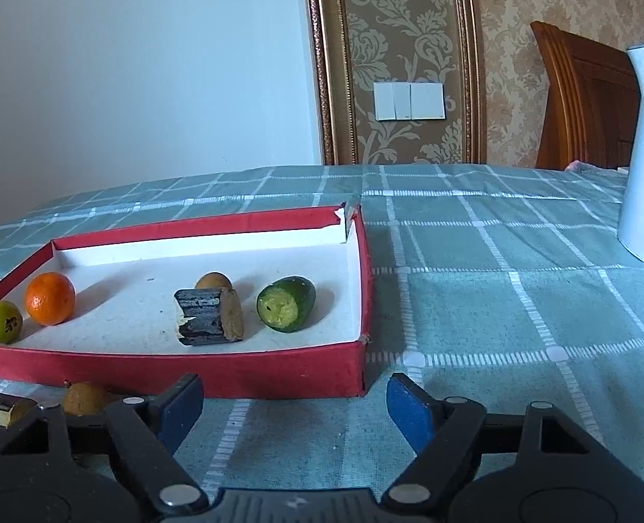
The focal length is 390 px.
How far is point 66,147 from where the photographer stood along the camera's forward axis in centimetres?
80.5

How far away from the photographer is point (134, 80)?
78.0cm

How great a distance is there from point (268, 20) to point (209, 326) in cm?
83.2

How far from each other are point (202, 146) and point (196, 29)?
0.959 feet

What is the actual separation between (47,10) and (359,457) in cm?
112.1

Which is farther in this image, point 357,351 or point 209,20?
point 209,20

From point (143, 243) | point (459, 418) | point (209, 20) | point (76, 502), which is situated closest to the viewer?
point (76, 502)

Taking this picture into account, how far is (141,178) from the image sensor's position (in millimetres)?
880

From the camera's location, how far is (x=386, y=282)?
0.286m

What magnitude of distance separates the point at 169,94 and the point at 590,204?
870 millimetres

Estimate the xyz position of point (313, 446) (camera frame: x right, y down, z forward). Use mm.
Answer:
(-3, 81, 158)

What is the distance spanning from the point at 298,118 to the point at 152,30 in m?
0.423

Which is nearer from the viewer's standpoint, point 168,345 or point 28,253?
point 168,345

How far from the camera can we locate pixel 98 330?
0.805 ft

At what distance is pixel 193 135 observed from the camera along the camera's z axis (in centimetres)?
86.2

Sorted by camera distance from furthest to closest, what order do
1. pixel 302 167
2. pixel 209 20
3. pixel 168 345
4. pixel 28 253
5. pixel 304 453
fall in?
pixel 209 20, pixel 302 167, pixel 28 253, pixel 168 345, pixel 304 453

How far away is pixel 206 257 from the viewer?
1.105 ft

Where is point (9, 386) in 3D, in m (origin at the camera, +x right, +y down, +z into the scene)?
(-0.210, 0.081, 0.190)

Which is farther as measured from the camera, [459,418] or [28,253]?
[28,253]

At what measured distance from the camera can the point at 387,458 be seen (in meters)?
0.150

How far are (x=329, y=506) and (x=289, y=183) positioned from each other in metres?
0.521

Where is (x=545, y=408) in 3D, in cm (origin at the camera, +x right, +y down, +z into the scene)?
(5.7, 3.5, 8.1)

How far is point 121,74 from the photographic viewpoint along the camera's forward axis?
2.513 ft
